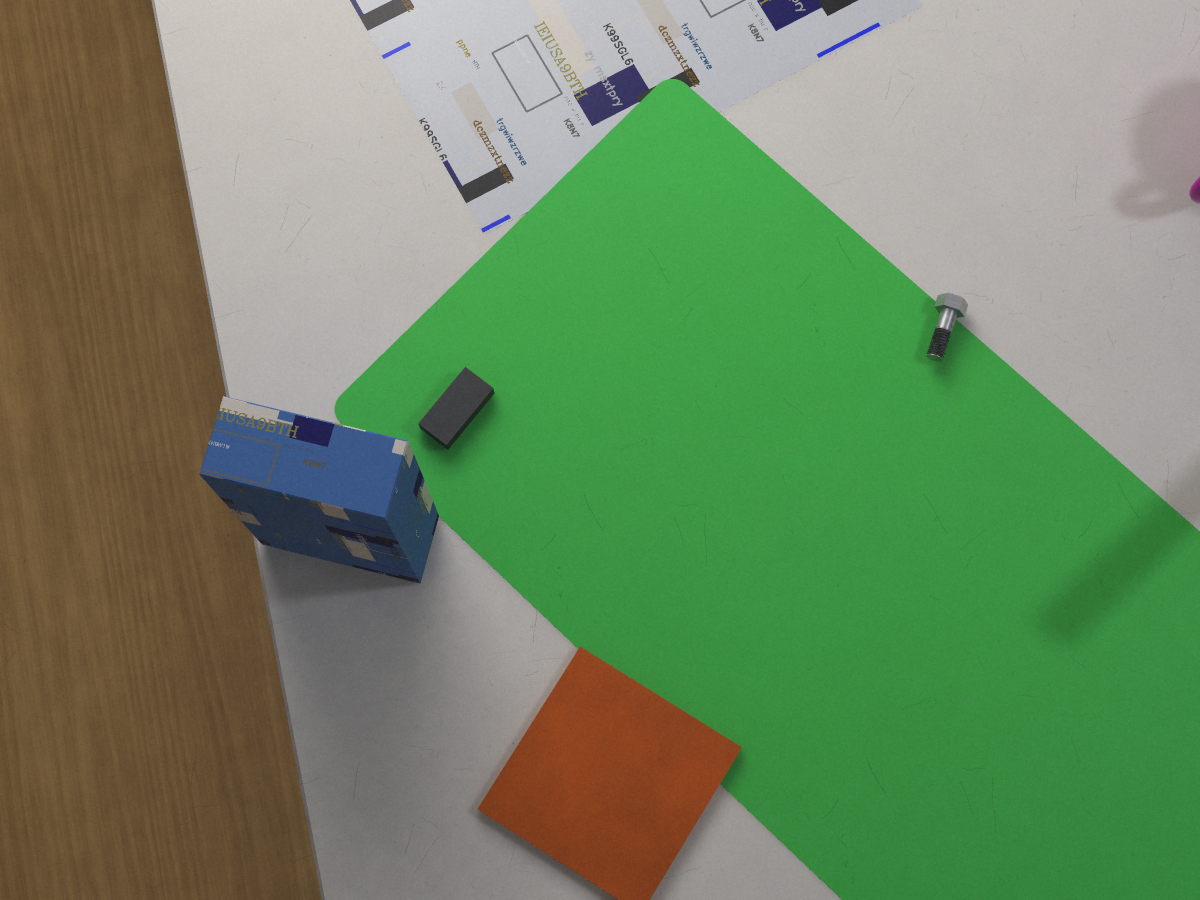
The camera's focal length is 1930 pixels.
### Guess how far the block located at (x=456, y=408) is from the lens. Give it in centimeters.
108.1

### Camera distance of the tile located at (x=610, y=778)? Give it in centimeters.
103.7

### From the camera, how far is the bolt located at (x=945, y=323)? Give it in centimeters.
109.1

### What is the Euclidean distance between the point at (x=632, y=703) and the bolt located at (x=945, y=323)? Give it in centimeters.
27.7

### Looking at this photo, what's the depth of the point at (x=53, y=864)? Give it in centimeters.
178.3

